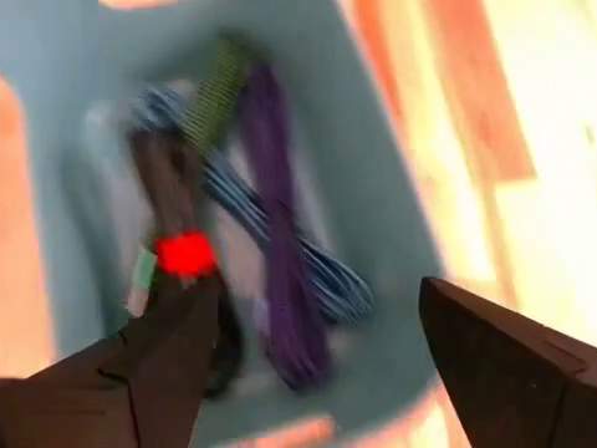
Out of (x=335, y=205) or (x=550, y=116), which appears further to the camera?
(x=550, y=116)

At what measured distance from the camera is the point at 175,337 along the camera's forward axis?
73 mm

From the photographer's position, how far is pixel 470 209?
23.2 centimetres

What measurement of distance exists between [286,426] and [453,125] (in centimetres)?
19.2

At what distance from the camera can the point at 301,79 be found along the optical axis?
0.209m

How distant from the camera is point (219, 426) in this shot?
0.185m

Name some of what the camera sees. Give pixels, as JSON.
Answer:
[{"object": "cables", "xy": [277, 212]}]

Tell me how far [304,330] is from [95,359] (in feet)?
0.435

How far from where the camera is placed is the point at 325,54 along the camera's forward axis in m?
0.190

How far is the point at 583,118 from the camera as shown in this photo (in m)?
0.252

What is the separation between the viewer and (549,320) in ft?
0.719

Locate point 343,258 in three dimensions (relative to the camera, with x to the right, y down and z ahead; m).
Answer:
(0.024, 0.018, 0.215)

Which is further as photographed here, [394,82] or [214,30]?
[394,82]

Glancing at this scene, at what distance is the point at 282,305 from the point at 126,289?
0.084 metres

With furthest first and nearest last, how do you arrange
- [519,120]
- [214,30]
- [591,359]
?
[519,120] → [214,30] → [591,359]

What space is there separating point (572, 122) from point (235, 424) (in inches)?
10.26

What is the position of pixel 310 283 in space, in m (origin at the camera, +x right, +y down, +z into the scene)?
(0.006, 0.029, 0.198)

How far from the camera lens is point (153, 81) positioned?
0.720 ft
